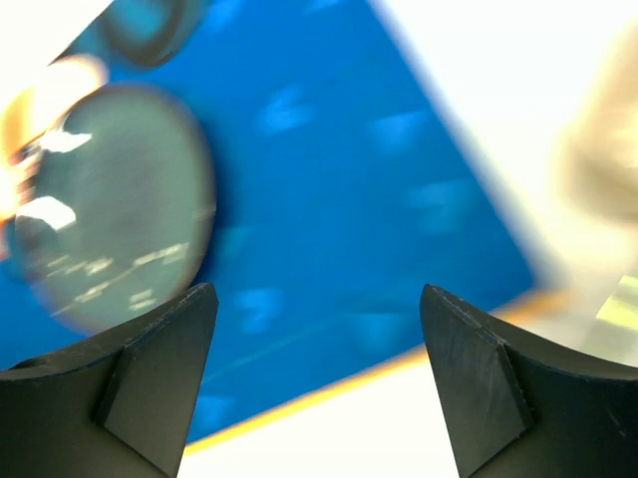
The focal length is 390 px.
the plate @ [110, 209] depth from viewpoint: 0.359 m
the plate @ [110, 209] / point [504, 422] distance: 0.366 m
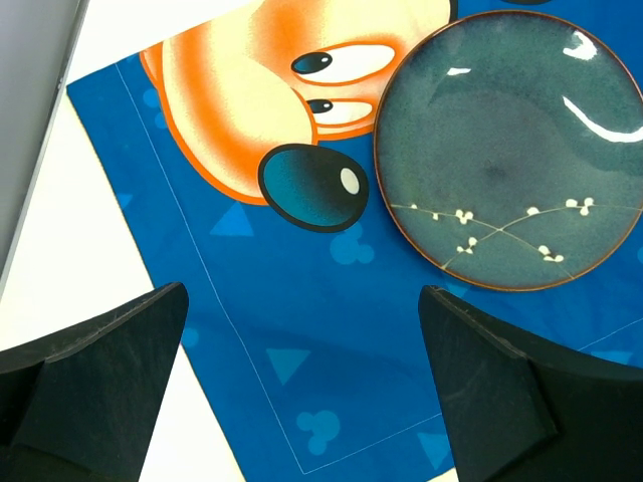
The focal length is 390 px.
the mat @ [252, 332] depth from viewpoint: 0.310 m
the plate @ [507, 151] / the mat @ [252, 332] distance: 0.249 m
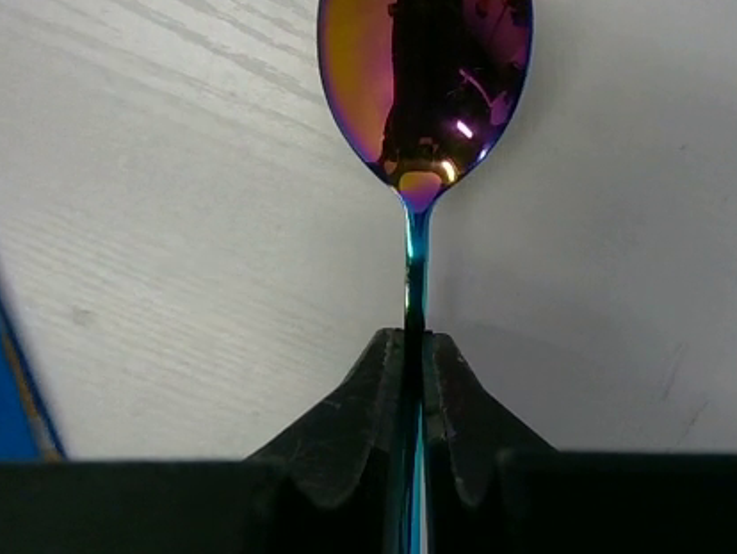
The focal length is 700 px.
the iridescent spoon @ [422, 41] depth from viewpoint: 0.126 m
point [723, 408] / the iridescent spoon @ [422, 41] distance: 0.117 m
